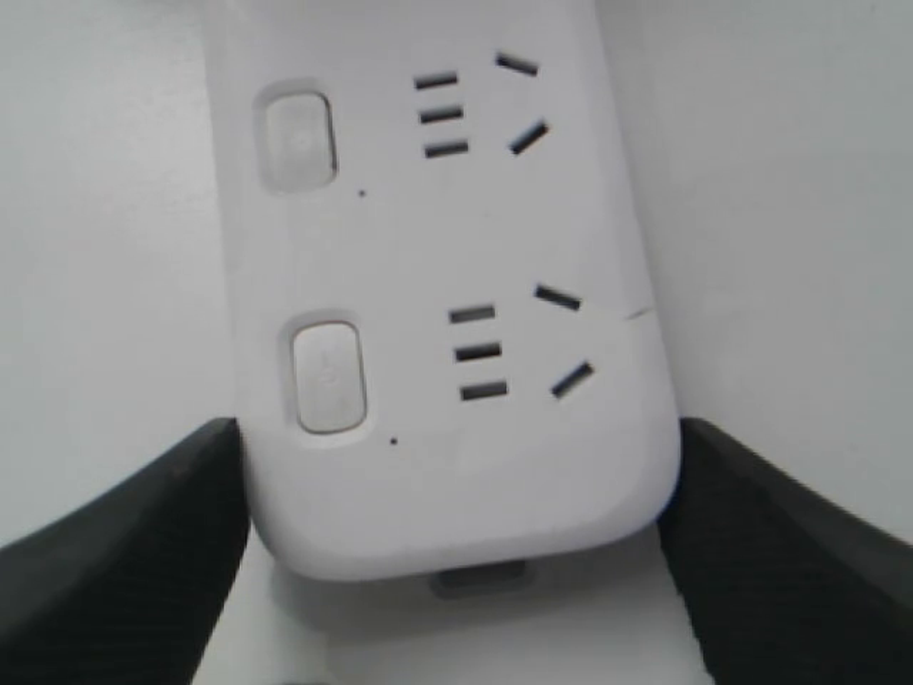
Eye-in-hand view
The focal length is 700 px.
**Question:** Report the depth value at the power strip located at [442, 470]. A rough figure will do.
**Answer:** 0.11 metres, roughly.

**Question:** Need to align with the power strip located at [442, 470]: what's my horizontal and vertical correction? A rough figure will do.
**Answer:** Correction is 0.00 metres to the left and 0.01 metres up.

